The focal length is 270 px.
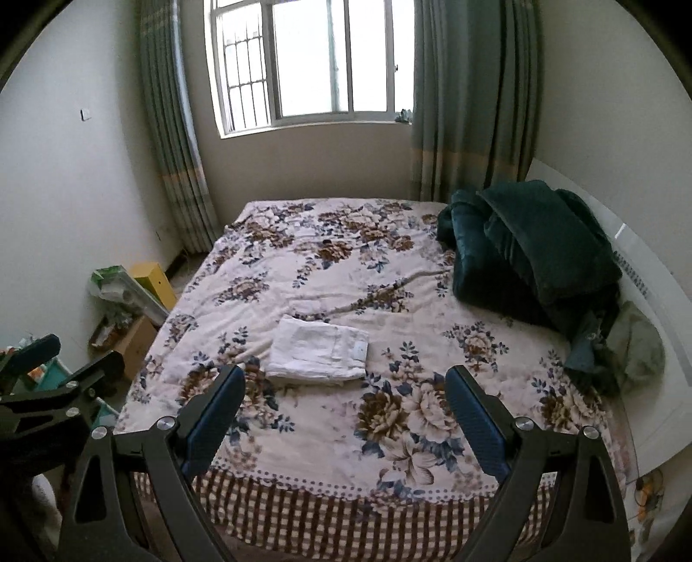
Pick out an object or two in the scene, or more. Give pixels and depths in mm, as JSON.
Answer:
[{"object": "dark green blanket", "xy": [532, 251], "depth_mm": 744}]

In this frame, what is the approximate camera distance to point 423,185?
1.54 m

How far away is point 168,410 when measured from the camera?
0.61 metres

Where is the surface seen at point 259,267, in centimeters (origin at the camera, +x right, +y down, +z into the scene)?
(-36.5, -10.5, 109.7)

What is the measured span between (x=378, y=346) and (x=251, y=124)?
1.80 meters

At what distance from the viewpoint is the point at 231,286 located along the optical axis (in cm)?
101.5

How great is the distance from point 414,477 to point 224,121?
2.18m

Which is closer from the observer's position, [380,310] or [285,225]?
[380,310]

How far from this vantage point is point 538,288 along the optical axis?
71.9 centimetres

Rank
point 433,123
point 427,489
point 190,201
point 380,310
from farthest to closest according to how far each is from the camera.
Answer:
point 190,201 > point 433,123 > point 380,310 > point 427,489

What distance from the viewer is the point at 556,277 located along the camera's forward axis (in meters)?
0.66

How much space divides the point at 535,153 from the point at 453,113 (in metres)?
0.61

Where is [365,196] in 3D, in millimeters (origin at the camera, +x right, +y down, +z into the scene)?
(136, -635, 1706)

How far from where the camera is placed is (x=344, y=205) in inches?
57.93

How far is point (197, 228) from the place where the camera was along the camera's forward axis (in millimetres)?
1837

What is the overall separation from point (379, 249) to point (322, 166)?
0.81 metres

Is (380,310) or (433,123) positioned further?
(433,123)

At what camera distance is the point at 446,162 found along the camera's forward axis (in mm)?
1445
